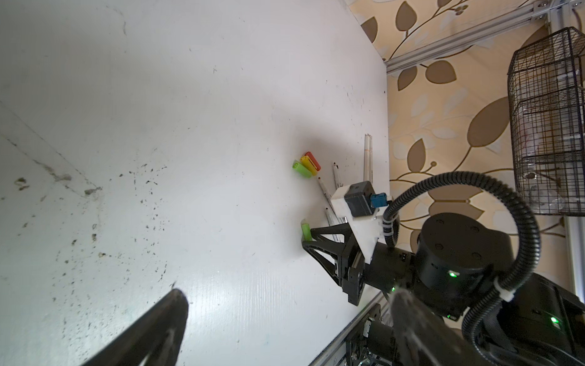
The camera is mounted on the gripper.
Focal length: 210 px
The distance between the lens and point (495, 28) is 24.3 inches.
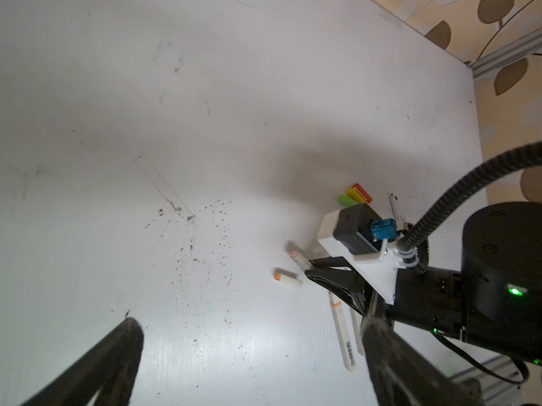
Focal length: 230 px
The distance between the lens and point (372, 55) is 18.4 inches.
